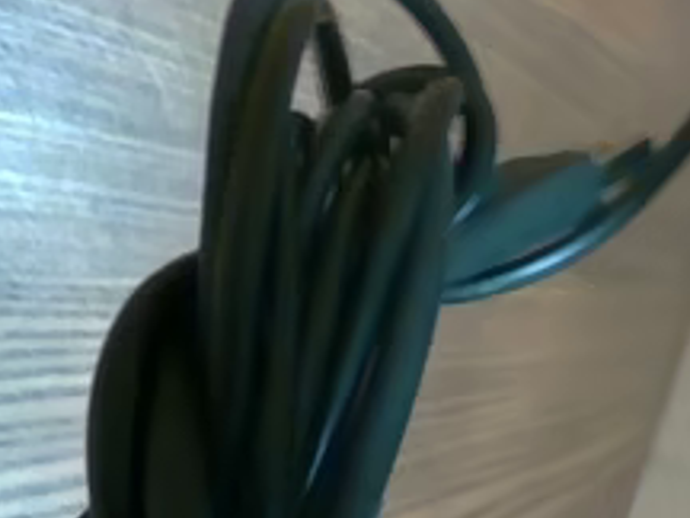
<question>Compute the depth of point (413, 513) in camera coordinates.
[A] 0.793 m [B] 0.476 m</question>
<answer>[B] 0.476 m</answer>
<question>Can you tell me whether point (352, 378) or point (62, 132) is closer to the camera?
[A] point (62, 132) [B] point (352, 378)</question>
<answer>[B] point (352, 378)</answer>
<question>From the camera's point of view, which is nearer: point (23, 251) or point (218, 484)?
[A] point (23, 251) [B] point (218, 484)</question>
<answer>[B] point (218, 484)</answer>
<question>Estimate, in the real 3D scene, the distance from point (218, 484) to point (27, 167).
[A] 0.101 m [B] 0.291 m [C] 0.172 m [D] 0.060 m</question>
<answer>[C] 0.172 m</answer>
<question>please estimate depth for point (669, 359)
[A] 0.802 m [B] 0.367 m</question>
<answer>[A] 0.802 m</answer>
<question>At what distance from the camera does point (27, 167) appear?
[A] 0.109 m [B] 0.230 m</question>
<answer>[B] 0.230 m</answer>
<question>Using depth, how far is point (23, 251) from point (669, 359)?
[A] 0.229 m [B] 1.104 m [C] 0.387 m [D] 0.654 m</question>
<answer>[D] 0.654 m</answer>
